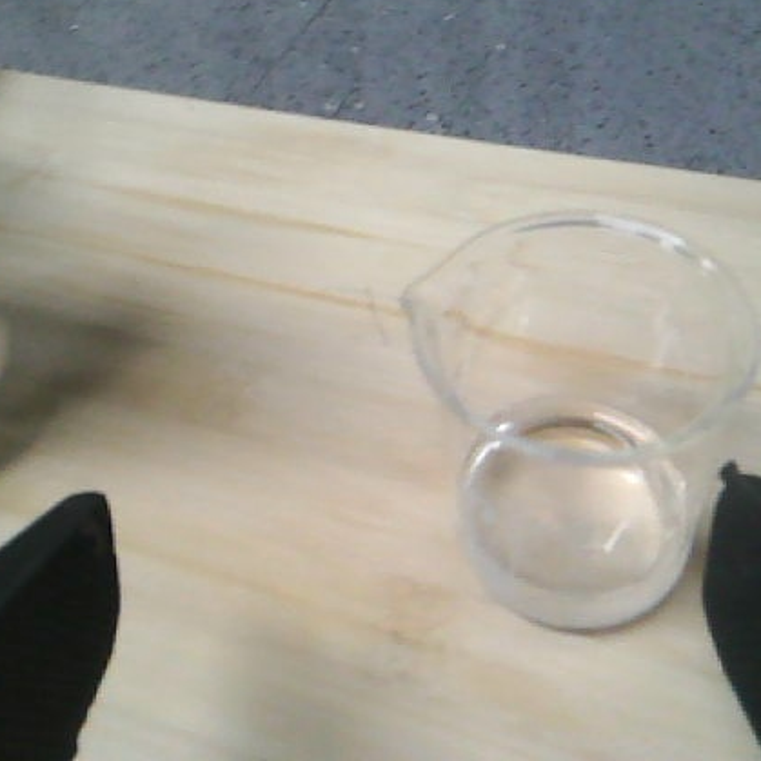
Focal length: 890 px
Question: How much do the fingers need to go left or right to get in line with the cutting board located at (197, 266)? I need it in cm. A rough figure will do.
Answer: Roughly 6 centimeters left.

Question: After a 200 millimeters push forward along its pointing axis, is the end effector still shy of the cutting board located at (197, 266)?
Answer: No

